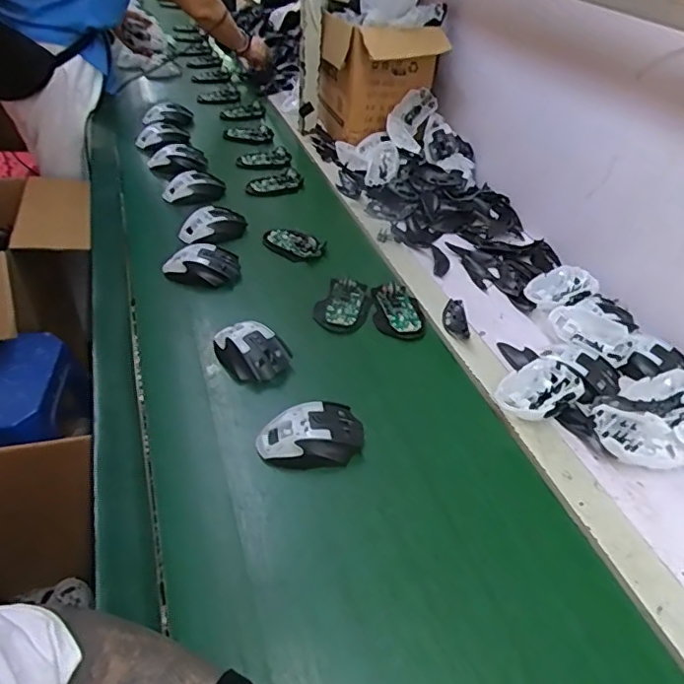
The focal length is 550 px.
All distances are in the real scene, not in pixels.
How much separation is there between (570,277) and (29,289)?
103.9 centimetres

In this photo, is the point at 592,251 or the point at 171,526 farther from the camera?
the point at 592,251

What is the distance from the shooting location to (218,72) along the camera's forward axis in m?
1.667

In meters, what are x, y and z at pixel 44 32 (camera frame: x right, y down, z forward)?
(-0.659, -0.687, 1.226)

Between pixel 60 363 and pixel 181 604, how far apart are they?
85.2cm

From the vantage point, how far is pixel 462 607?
49.6 cm

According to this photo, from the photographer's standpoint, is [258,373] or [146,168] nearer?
[258,373]

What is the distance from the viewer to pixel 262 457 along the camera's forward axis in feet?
1.986

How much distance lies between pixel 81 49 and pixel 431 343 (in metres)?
1.103

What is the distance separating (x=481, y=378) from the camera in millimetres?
730

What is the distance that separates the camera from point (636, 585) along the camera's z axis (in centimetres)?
52.2

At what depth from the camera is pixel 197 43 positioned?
174.9 cm

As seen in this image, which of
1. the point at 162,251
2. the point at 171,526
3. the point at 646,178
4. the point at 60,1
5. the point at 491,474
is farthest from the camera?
the point at 60,1

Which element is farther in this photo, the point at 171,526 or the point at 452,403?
the point at 452,403

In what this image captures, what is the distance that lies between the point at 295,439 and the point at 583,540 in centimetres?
31.2

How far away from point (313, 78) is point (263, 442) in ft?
3.129

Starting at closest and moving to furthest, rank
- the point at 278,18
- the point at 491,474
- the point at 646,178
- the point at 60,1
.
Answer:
the point at 491,474 → the point at 646,178 → the point at 60,1 → the point at 278,18

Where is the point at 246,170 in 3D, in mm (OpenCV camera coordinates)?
(-200, -361, 1162)

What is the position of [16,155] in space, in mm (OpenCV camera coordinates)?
(-961, -551, 1632)

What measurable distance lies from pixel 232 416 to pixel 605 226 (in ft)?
2.117

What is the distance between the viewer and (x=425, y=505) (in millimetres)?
576

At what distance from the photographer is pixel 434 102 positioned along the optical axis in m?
1.178

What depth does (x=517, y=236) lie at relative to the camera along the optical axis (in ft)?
3.327
